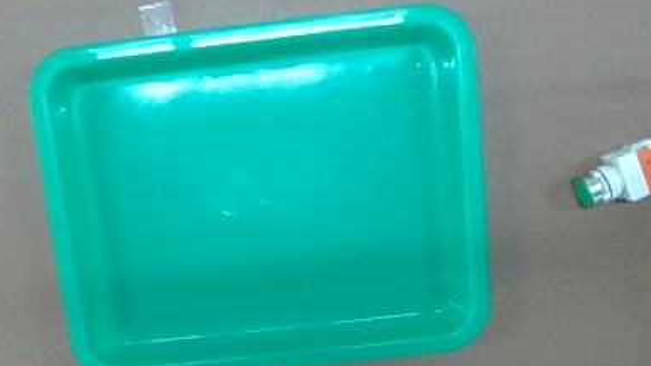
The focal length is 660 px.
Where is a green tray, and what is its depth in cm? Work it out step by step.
Position in the image: (265, 188)
Edges: (50, 219), (481, 173)
Span in the image = √((481 - 50)² + (219 - 173)²) = 433 px
Real span ≈ 32.7 cm
Distance = focal length × real span / span in the image = 660 × 32.7 / 433 = 49.8 cm
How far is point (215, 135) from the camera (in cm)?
51.5
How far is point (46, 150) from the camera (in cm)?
49.0
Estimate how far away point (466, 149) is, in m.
0.488
